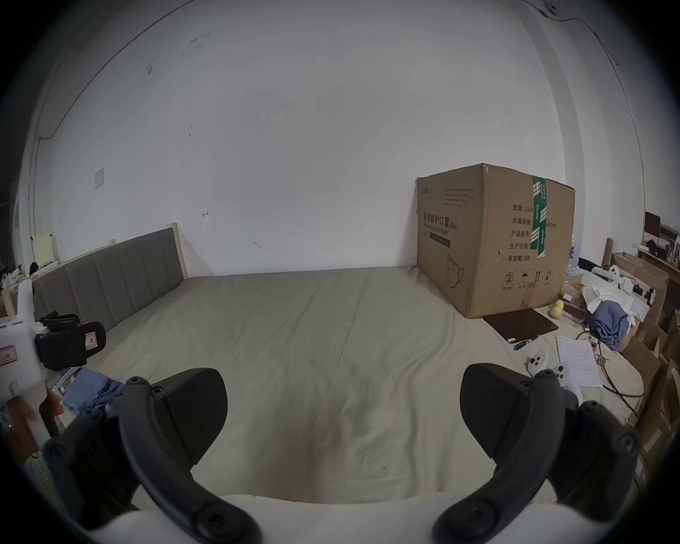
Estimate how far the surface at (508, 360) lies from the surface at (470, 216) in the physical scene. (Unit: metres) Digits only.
0.439

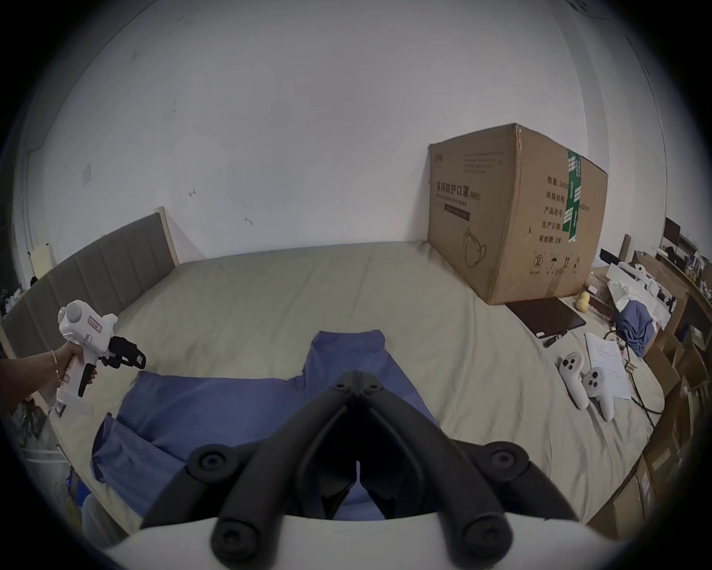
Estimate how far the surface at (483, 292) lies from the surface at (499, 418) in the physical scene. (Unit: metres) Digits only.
0.392

